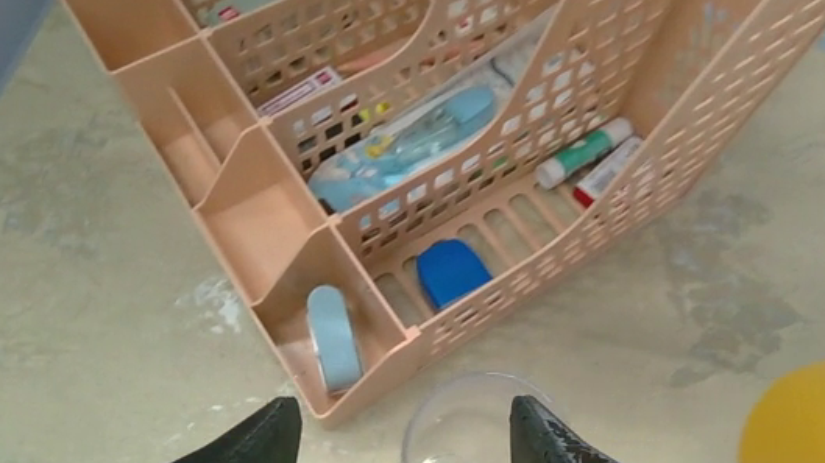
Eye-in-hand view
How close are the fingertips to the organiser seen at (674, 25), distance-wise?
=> Approx. 34.6 cm.
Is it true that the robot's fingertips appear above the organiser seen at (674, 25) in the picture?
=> No.
